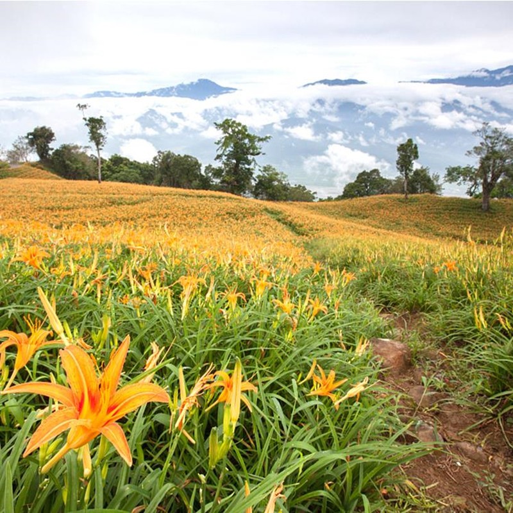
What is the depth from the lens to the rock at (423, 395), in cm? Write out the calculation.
Edges: (409, 389), (435, 401)
True size across the view ≈ 17.9 cm
Size in the image = √((435 − 409)² + (401 − 389)²) = 29 px
Focal length ≈ 350 px
Distance from the camera = focal length × true size ÷ size in the image = 350 × 17.9 ÷ 29 = 216.0 cm
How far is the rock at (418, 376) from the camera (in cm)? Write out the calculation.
Edges: (418, 368), (418, 383)
True size across the view ≈ 10.7 cm
Size in the image = 383 − 368 = 15 px
Distance from the camera = focal length × true size ÷ size in the image = 350 × 10.7 ÷ 15 = 249.7 cm
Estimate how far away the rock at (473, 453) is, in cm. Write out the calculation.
Edges: (455, 443), (487, 459)
True size across the view ≈ 17.8 cm
Size in the image = √((487 − 455)² + (459 − 443)²) = 36 px
Distance from the camera = focal length × true size ÷ size in the image = 350 × 17.8 ÷ 36 = 173.1 cm
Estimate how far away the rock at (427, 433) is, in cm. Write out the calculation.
Edges: (415, 427), (442, 441)
True size across the view ≈ 15.8 cm
Size in the image = √((442 − 415)² + (441 − 427)²) = 30 px
Distance from the camera = focal length × true size ÷ size in the image = 350 × 15.8 ÷ 30 = 184.3 cm
